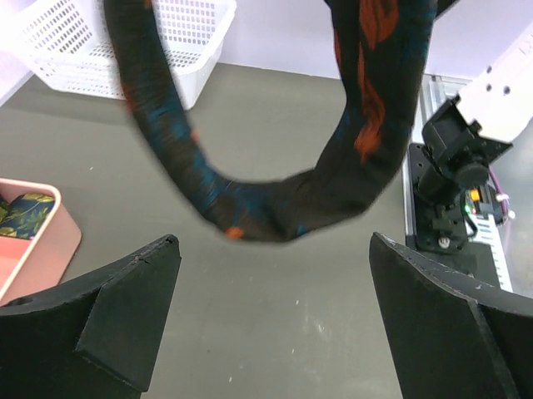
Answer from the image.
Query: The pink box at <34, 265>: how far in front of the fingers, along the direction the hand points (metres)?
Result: roughly 0.081 metres
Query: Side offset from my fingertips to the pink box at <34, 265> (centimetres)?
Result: left by 25.1 centimetres
